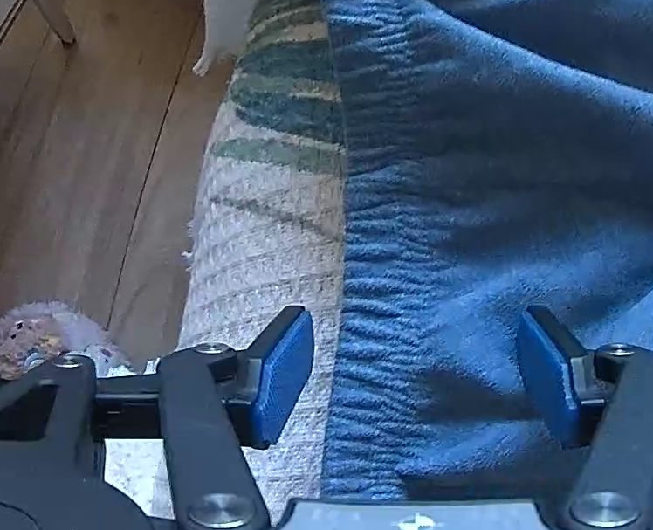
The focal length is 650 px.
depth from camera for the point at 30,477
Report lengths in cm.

7 centimeters

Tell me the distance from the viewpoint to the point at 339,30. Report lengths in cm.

18 centimeters

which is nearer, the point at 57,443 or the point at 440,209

The point at 57,443

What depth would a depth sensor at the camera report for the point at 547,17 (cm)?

17 centimeters

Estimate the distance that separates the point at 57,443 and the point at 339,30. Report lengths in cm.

14 centimeters

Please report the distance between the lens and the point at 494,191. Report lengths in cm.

18 centimeters

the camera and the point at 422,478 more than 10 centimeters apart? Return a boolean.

True

